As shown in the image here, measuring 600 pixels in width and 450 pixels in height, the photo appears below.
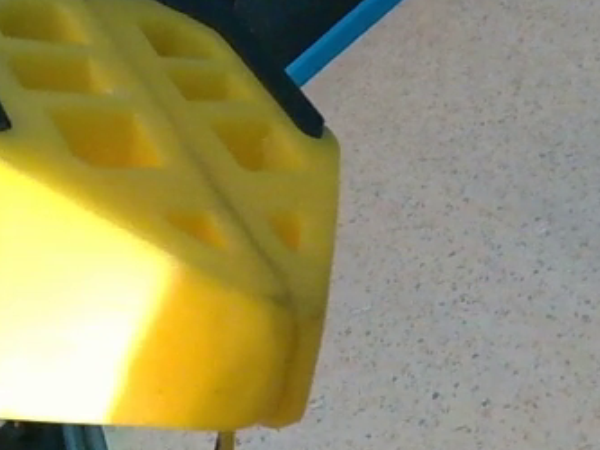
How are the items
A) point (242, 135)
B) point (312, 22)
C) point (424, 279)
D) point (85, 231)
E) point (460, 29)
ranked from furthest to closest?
1. point (312, 22)
2. point (460, 29)
3. point (424, 279)
4. point (242, 135)
5. point (85, 231)

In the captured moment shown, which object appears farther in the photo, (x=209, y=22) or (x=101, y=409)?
(x=209, y=22)

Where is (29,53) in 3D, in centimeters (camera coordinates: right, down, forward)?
(-3.1, -2.0, 8.0)

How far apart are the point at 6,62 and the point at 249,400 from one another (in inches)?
1.79

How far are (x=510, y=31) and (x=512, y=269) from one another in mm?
236

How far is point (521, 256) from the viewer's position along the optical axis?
400 mm

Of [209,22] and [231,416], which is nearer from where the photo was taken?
[231,416]

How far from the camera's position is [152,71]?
0.090 meters

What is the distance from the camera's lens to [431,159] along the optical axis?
0.504 m

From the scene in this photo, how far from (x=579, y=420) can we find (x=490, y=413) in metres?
0.040

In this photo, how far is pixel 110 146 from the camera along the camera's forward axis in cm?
7.8

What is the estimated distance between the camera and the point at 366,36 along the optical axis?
68.7 cm

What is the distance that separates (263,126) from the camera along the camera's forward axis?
9.2cm

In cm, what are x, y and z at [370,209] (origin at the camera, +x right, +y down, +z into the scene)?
(4.7, -0.9, 50.3)

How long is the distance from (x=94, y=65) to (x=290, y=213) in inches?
1.17

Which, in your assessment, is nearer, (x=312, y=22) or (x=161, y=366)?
(x=161, y=366)

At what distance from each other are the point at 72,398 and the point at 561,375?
30.8 cm

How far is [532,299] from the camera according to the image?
0.375m

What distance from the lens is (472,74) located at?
0.548 meters

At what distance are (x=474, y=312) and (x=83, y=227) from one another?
0.347 meters

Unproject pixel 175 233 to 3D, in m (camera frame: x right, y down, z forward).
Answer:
(-0.012, 0.001, 0.068)

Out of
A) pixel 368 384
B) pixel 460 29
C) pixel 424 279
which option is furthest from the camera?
pixel 460 29

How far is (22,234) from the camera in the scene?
0.213ft
